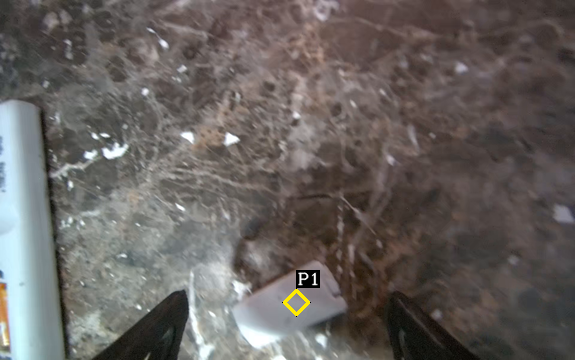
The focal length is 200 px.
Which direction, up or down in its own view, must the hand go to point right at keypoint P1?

down

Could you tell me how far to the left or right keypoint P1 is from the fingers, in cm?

right by 0.7 cm

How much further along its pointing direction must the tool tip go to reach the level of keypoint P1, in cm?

0.8 cm

